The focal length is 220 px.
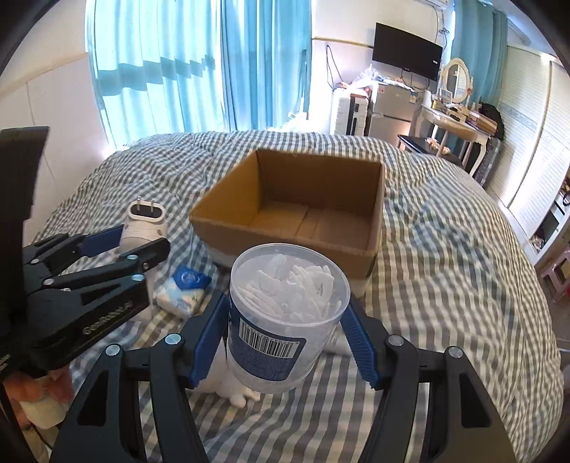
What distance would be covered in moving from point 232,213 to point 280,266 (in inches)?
9.65

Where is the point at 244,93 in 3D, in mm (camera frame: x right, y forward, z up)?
(-426, 1934, 1547)

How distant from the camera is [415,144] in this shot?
1326mm

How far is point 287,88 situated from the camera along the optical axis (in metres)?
1.89

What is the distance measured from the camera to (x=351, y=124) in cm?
165.2

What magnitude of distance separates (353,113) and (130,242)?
191.4 cm

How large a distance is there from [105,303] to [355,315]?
11.9cm

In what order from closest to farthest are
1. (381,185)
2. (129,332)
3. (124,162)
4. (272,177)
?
(129,332) < (381,185) < (272,177) < (124,162)

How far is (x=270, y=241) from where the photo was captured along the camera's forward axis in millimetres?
220

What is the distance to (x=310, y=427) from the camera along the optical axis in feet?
0.46

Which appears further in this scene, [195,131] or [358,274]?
[195,131]

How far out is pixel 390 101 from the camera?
1.46m

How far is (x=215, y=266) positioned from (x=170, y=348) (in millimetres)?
281

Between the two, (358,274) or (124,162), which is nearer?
(358,274)

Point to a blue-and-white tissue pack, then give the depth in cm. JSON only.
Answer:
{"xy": [184, 289], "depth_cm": 26.7}

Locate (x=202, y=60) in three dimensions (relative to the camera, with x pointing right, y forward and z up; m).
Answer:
(-0.706, 1.310, 1.533)

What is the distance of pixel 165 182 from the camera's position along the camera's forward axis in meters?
0.44

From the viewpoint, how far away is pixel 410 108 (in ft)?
4.84
